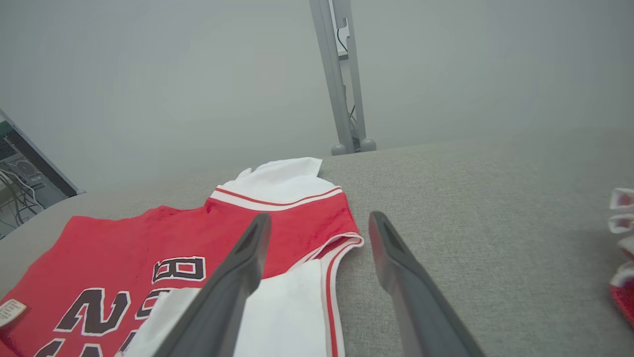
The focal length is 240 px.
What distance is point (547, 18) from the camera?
406mm

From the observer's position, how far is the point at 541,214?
0.191 meters

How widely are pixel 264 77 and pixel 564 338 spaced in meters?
0.614

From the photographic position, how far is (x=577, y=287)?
0.145 m

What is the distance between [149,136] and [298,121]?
44.9 cm

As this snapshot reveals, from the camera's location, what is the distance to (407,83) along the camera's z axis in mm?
525

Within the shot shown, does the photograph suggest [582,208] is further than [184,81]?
No

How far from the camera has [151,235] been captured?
276 mm

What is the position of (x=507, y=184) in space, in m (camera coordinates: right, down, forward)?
(0.181, -0.014, 0.227)

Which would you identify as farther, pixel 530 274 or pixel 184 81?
pixel 184 81

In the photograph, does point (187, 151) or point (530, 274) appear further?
point (187, 151)

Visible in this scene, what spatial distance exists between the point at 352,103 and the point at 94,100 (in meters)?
0.703

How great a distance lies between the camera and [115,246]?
283mm

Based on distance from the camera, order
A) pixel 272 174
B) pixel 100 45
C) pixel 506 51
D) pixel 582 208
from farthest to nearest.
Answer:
pixel 100 45 > pixel 506 51 > pixel 272 174 > pixel 582 208

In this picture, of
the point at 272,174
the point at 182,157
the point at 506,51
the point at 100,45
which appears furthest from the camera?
the point at 182,157

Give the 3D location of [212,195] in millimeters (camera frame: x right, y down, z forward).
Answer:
(-119, -4, 283)

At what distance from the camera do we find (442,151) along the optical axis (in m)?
0.304

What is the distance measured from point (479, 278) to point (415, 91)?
481mm

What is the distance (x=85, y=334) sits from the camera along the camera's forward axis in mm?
198

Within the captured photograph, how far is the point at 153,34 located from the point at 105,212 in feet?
1.363

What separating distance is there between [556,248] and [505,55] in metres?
0.468

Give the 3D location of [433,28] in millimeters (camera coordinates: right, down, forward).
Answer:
(222, -323, 452)

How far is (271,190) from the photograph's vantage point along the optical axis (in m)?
0.282
